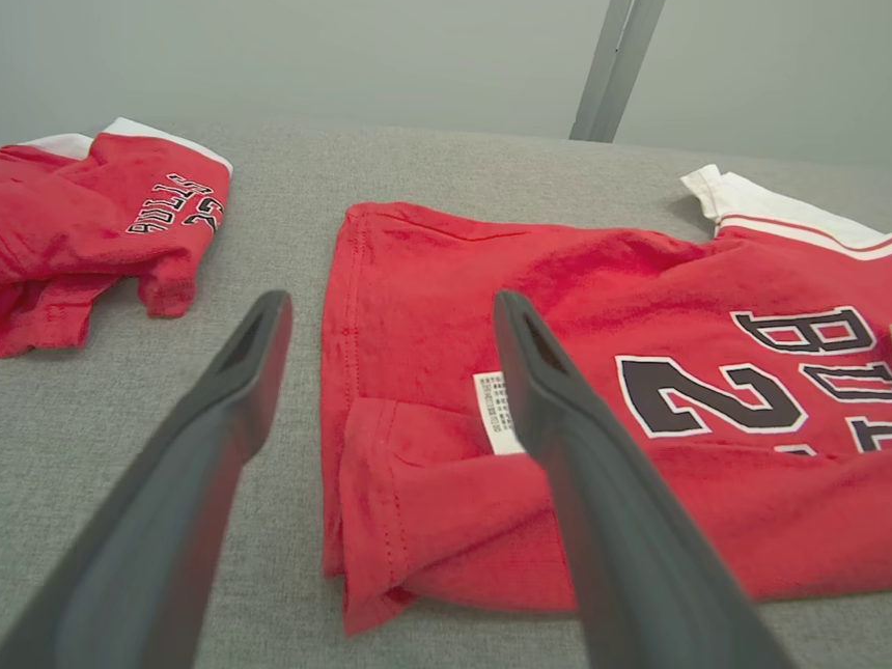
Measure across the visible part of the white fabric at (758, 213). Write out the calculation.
Actual size ≈ 13.1 cm
Opposite edges: (683, 184), (875, 258)
Size in pixels = √((875 − 683)² + (258 − 184)²) = 206 px
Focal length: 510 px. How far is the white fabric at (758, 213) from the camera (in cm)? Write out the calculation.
Distance from the camera = focal length × actual size / size in pixels = 510 × 13.1 / 206 = 32.4 cm
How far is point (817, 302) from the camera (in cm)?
26.3
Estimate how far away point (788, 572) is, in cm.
17.1
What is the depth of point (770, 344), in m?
0.26
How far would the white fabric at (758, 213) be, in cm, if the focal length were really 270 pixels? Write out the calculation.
Distance from the camera = focal length × actual size / size in pixels = 270 × 13.1 / 206 = 17.2 cm
